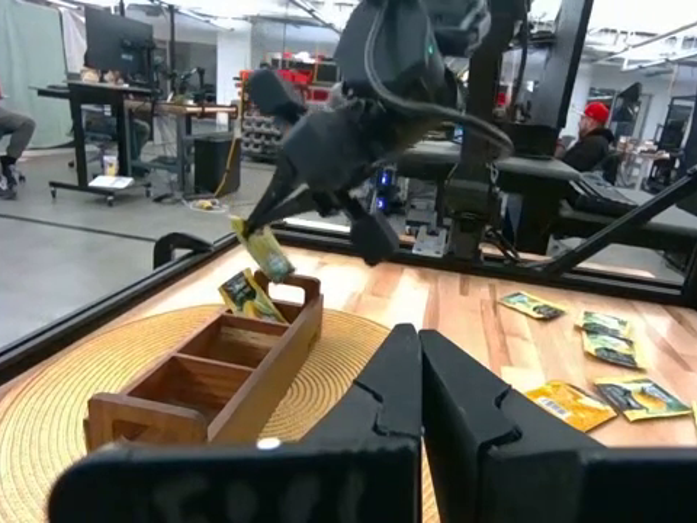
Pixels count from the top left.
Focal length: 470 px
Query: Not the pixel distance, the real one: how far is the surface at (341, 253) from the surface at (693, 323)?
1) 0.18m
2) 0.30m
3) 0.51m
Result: 3
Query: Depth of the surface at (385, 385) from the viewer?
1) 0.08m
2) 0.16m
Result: 1
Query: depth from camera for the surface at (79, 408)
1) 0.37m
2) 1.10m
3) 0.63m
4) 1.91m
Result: 1
